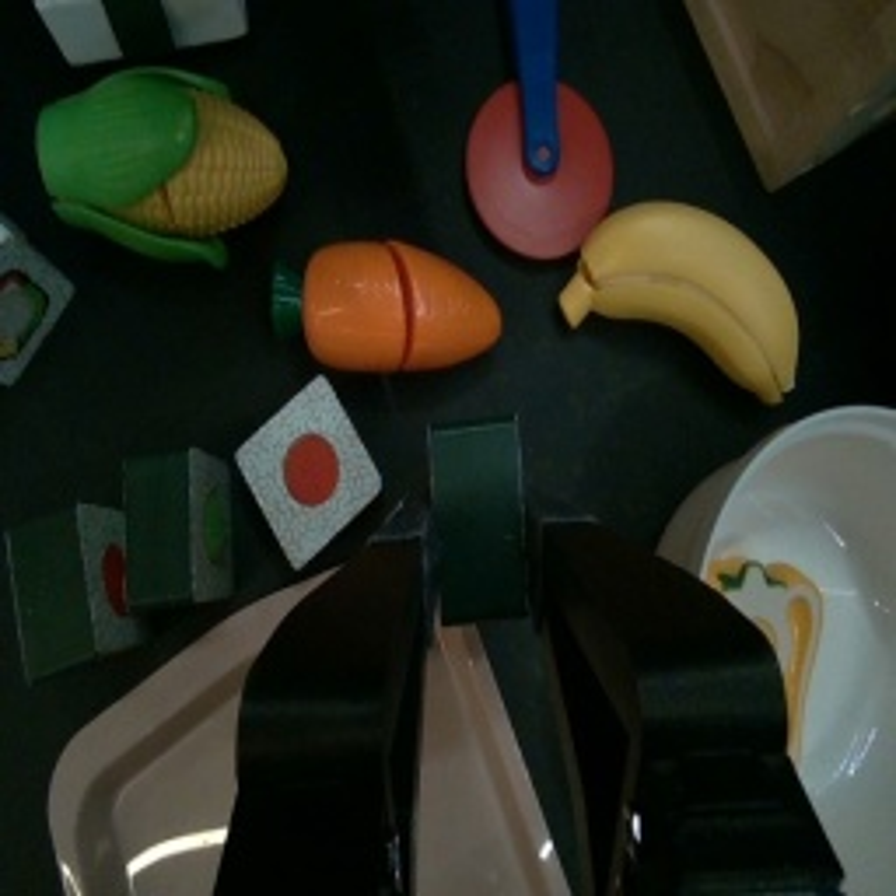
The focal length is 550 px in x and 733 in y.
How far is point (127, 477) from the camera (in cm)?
15.8
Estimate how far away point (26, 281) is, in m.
0.192
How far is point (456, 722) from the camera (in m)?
0.185
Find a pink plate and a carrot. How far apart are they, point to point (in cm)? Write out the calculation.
Pink plate: pixel (145, 778), depth ≈ 17.7 cm
Carrot: pixel (393, 306), depth ≈ 17.2 cm
Offset across the image ≈ 14.0 cm
Depth offset = 17.7 - 17.2 = 0.5 cm
Distance = √(offset across the image² + depth offset²) = √(14.0² + 0.5²) = 14.0 cm
